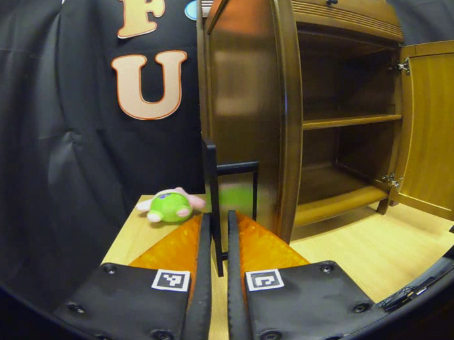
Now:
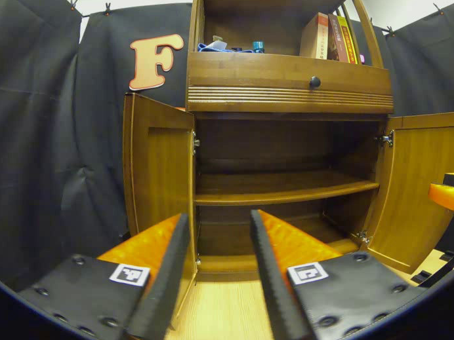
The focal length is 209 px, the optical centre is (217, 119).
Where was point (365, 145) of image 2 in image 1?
[377, 78]
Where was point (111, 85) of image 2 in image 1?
[96, 40]
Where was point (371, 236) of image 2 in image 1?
[401, 178]
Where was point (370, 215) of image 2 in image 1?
[396, 152]
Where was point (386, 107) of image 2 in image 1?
[396, 36]
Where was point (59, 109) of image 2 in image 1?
[41, 68]
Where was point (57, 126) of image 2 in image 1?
[39, 86]
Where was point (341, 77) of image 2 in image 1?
[354, 2]
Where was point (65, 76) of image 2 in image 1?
[48, 34]
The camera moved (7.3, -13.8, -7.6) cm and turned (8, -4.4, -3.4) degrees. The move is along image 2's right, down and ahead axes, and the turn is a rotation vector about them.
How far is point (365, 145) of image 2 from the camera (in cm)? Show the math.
In image 1: (377, 78)
Lens distortion: too large to triangulate
Depth by eye ≈ 55.3 cm
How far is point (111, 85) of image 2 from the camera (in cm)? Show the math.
In image 1: (96, 40)
Lens distortion: too large to triangulate
Depth by eye ≈ 97.0 cm
